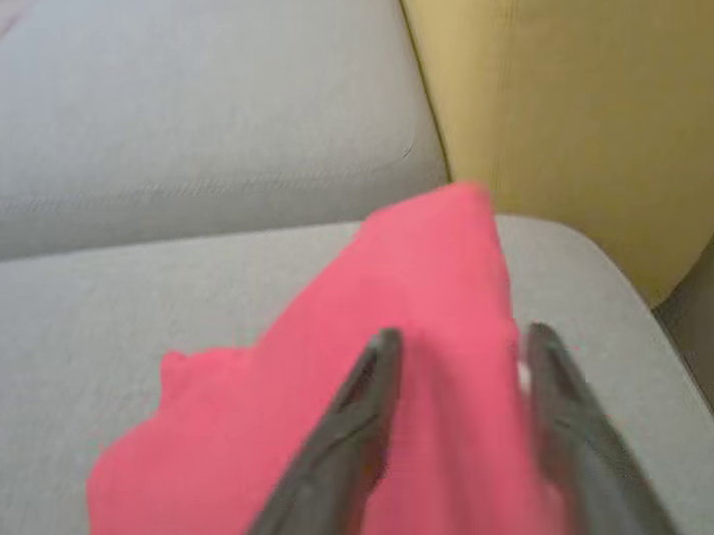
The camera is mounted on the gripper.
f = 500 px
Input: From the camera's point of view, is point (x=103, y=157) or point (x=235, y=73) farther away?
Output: point (x=235, y=73)
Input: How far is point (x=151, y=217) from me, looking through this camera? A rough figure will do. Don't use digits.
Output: twenty inches
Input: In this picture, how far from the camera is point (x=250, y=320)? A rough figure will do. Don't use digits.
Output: thirteen inches
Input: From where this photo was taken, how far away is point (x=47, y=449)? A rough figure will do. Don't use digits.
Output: eleven inches
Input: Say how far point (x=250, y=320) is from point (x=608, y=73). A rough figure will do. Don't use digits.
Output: twelve inches
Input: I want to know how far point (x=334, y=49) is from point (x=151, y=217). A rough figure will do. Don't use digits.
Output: twelve inches
